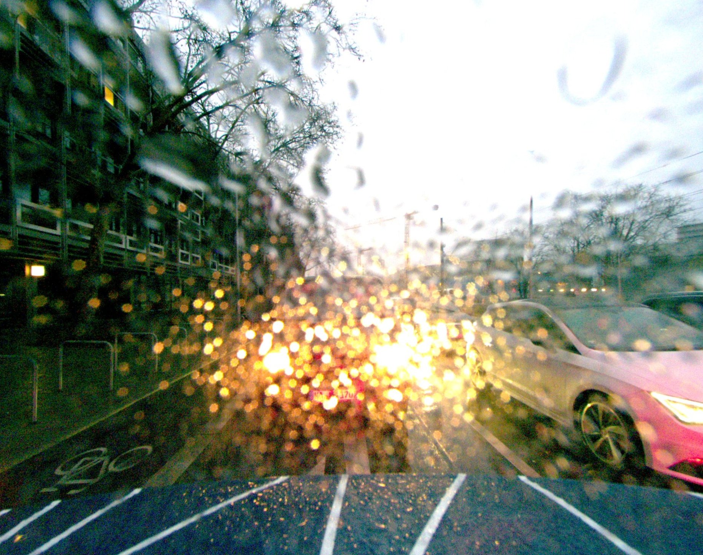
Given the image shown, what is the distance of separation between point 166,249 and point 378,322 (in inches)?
1017

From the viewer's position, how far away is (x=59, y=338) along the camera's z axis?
1085 centimetres

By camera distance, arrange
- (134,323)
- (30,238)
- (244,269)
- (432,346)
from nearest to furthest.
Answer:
(432,346) → (30,238) → (134,323) → (244,269)

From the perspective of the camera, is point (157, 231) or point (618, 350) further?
point (157, 231)

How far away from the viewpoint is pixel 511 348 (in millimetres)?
4550

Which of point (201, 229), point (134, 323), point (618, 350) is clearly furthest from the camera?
point (201, 229)

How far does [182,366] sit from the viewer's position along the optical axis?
8503 mm

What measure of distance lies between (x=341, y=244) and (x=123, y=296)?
1689 inches

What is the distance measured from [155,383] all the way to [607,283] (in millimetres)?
79108

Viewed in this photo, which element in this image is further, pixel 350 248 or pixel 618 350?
pixel 350 248

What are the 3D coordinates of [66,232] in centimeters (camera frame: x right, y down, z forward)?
(-1346, -206, 1632)

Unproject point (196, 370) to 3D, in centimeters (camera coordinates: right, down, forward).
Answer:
(-377, 228, 822)

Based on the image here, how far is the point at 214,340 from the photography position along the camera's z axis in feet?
44.6

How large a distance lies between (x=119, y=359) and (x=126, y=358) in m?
0.31

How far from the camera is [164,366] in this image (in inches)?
334

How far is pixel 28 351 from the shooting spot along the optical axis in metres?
10.2

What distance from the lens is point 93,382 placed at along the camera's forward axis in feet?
22.6

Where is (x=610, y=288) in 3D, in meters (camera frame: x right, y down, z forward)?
(48.67, 2.30, 65.80)

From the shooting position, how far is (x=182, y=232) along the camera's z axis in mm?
29351

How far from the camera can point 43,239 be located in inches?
590

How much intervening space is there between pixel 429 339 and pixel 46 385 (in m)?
8.78

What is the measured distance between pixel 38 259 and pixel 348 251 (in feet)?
165

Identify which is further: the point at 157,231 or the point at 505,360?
the point at 157,231
